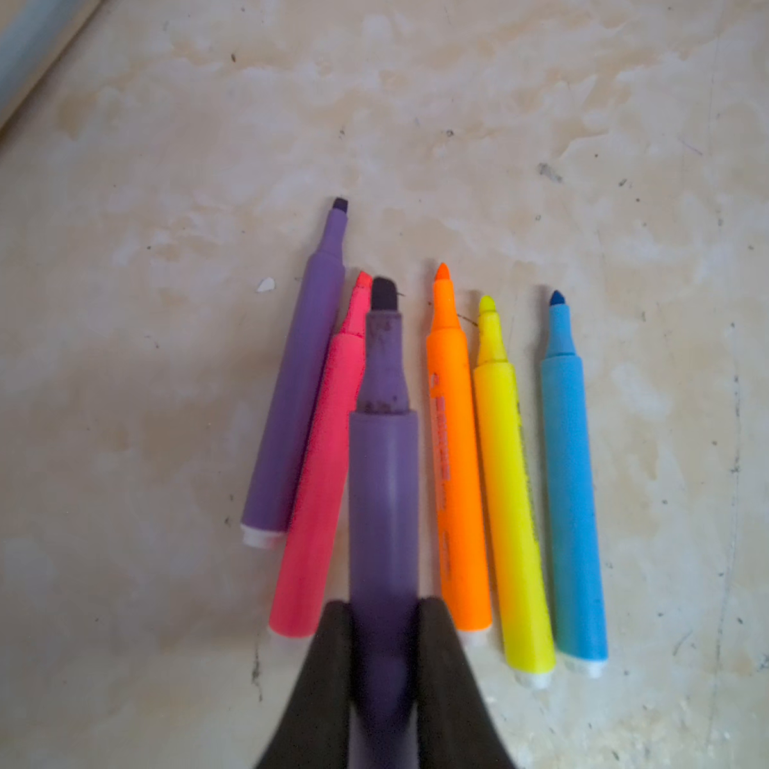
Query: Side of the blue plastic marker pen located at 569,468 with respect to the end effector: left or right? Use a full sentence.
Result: Relative to the end effector, the blue plastic marker pen located at 569,468 falls on the right.
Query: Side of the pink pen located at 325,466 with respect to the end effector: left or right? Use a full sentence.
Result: Relative to the end effector, the pink pen located at 325,466 falls on the left.
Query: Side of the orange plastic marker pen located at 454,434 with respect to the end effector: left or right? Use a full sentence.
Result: Relative to the end effector, the orange plastic marker pen located at 454,434 falls on the right.
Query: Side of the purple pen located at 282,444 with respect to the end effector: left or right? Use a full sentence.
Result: Relative to the end effector, the purple pen located at 282,444 falls on the left.
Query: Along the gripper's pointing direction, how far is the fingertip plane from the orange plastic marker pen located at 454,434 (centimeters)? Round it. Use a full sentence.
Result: In the pointing direction, the distance still to close between the jaws and the orange plastic marker pen located at 454,434 is 6 cm.
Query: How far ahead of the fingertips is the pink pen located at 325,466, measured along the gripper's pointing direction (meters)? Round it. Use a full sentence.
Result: Projected onto the approach axis, the distance from the fingertips to the pink pen located at 325,466 comes to 0.05 m.
